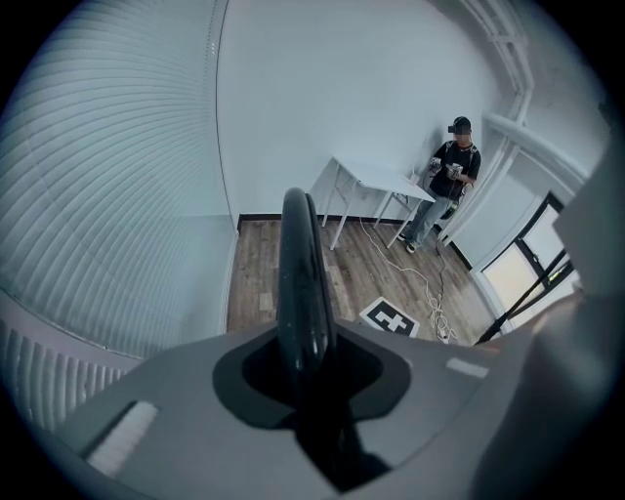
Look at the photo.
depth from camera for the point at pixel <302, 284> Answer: about 0.09 meters
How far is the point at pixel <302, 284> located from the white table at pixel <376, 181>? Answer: about 1.00 meters
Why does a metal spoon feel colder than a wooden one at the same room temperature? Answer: Metal conducts heat away from your hand faster than wood does.
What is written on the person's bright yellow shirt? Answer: The person's shirt is black, not bright yellow, and no writing on it can be made out.
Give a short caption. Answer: Fisheye view of a person standing in a sparse room
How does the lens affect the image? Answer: Fisheye distortion with dark corners
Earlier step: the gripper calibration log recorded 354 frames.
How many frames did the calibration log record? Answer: The calibration log recorded 354 frames.
